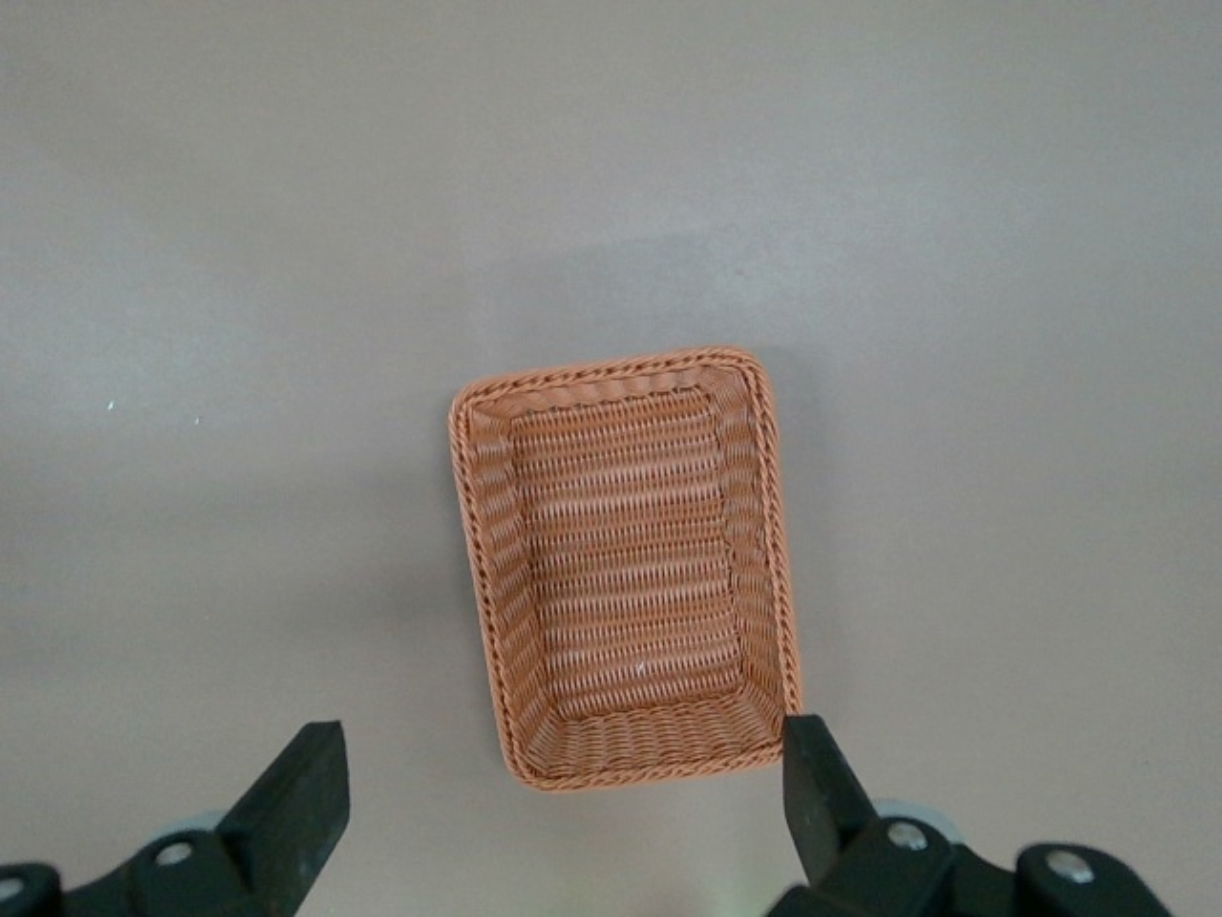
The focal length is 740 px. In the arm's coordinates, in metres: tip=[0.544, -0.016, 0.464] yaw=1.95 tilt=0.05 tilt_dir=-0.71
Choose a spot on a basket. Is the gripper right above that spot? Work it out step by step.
Basket: at (621, 482)
Going straight down, the gripper lands at: (619, 462)
Gap right in the image ≈ 0.002 m
Gap up in the image ≈ -0.017 m
Image right, in the arm's axes = (cos(yaw), sin(yaw)) = (cos(1.95), sin(1.95)) = (-0.370, 0.929)
Image up, in the arm's axes = (-sin(yaw), cos(yaw)) = (-0.929, -0.370)
Move = gap right · image right + gap up · image up = 0.002 · (-0.370, 0.929) + (-0.017) · (-0.929, -0.370) = (0.015, 0.008) m
Target = tip + move = (0.544, -0.016) + (0.015, 0.008) = (0.559, -0.008) m
Distance to move = √(0.015² + 0.008²) = 0.017 m
Lined up (within 0.02 m)? 0.017 < 0.02, so yes
